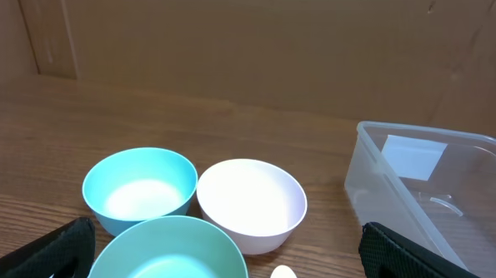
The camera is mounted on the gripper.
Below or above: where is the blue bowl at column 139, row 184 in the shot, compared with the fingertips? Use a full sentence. The blue bowl at column 139, row 184 appears above the fingertips in the shot.
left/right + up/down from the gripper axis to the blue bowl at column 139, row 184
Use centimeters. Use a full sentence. To center the blue bowl at column 139, row 184 on the tool axis, the gripper moves 11.6 centimeters to the left and 13.7 centimeters down.
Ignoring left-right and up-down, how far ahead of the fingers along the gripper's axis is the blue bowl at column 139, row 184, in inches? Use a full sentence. Depth-wise, along the approach, the blue bowl at column 139, row 184 lies in front of the fingers by 8.4 inches.
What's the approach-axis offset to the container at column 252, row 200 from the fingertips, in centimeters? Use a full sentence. Counting only the direction the gripper points, the container at column 252, row 200 is ahead of the jaw tips by 20.1 centimeters.
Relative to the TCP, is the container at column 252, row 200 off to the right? yes
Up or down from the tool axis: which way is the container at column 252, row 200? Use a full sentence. In the gripper's frame, the vertical direction toward the container at column 252, row 200 is down.
